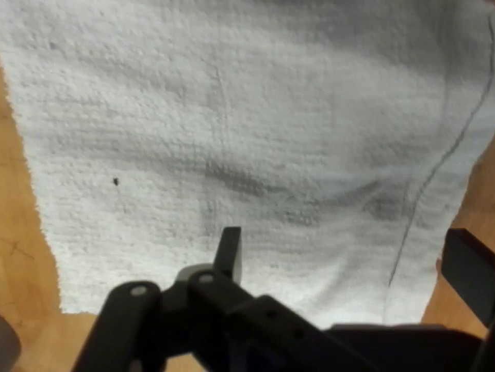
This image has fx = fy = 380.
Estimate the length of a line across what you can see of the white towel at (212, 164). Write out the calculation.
Actual size ≈ 22.7 cm
Edge pixels: (28, 164), (474, 164)
Apparent size = 474 - 28 = 446 px
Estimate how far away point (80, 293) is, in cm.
24.4
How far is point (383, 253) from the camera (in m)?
0.213
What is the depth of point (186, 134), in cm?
18.1
